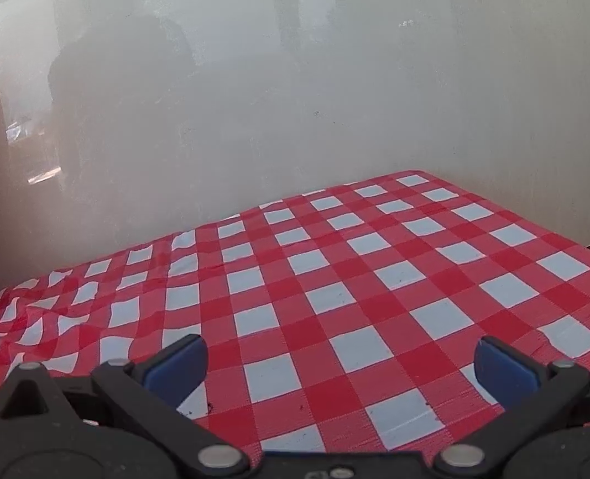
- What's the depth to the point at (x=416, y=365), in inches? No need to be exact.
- approx. 8 inches
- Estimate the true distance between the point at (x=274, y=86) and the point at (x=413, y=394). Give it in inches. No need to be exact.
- approx. 15 inches
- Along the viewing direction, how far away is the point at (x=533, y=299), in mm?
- approx. 236 millimeters
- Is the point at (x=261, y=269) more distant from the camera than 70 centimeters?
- no
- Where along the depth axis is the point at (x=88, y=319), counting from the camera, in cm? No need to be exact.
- approx. 33 centimeters
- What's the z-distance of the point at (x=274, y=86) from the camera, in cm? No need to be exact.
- approx. 47 centimeters
